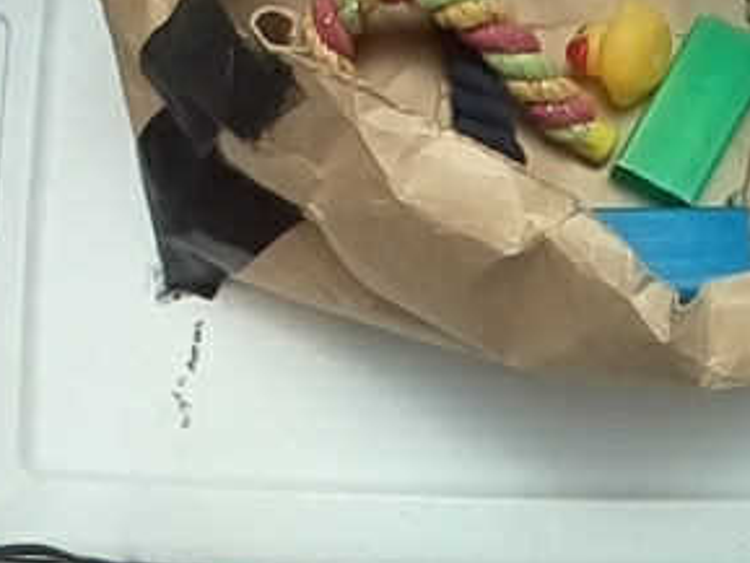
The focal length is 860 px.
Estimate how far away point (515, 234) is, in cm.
17.5
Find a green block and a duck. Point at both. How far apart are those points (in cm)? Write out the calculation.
Green block: pixel (696, 112), depth ~ 27.7 cm
Duck: pixel (624, 50), depth ~ 27.3 cm
Offset in the image plane ~ 3.1 cm
Depth offset = 27.7 - 27.3 = 0.4 cm
Straight-line distance = sqrt(offset in the image plane**2 + depth offset**2) = sqrt(3.1**2 + 0.4**2) = 3.1 cm
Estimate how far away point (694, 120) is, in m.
0.28
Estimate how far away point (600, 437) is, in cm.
27.8
